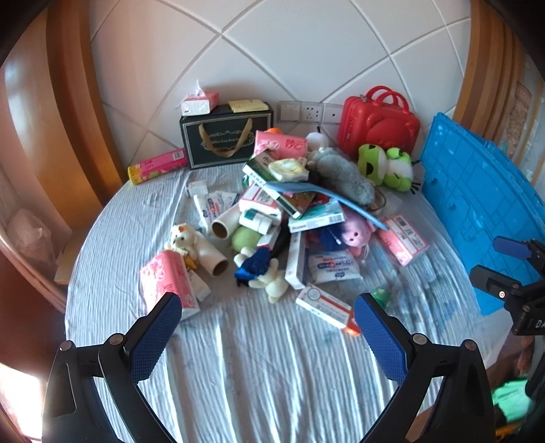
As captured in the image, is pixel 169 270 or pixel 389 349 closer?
pixel 389 349

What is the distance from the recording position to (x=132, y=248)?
44.6 cm

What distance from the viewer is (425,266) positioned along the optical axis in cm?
42.9

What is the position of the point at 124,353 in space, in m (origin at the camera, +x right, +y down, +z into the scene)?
(-0.057, 0.047, 0.058)

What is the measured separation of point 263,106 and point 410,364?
0.65 meters

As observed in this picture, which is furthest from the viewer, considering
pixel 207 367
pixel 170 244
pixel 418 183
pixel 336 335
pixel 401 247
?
pixel 418 183

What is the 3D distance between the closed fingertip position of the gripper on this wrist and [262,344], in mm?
255

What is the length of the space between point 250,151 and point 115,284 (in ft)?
1.79

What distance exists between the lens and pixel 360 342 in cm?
32.8

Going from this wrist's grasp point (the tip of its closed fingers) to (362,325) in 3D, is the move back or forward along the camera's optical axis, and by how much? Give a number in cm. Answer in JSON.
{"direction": "back", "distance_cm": 3.3}

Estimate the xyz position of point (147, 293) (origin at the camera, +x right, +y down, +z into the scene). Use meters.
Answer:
(-0.221, 0.108, 0.325)

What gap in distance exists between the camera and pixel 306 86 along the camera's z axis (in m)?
0.59

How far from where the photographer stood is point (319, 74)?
0.56 m

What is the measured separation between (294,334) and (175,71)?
794mm

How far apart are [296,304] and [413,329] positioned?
265 millimetres

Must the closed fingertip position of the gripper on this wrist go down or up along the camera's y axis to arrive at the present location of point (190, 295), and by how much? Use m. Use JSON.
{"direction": "down", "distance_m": 0.068}

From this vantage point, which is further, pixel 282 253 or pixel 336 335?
pixel 282 253

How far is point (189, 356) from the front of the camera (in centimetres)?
30.7

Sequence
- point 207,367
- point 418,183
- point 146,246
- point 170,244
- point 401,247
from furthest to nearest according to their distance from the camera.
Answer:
point 418,183 > point 146,246 > point 401,247 > point 170,244 > point 207,367

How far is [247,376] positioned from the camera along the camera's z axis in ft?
0.96

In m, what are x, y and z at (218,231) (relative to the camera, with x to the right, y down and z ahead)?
(-0.108, -0.004, 0.435)

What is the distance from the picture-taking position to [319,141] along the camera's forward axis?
19.23 inches

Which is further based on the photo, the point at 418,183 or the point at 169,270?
the point at 418,183

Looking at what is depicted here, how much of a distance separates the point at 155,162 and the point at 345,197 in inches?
22.80

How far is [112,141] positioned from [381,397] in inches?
41.06

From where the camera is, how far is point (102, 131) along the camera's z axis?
1.561ft

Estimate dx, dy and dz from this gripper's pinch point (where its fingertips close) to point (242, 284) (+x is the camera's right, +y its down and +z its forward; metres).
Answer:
(-0.053, 0.065, 0.274)
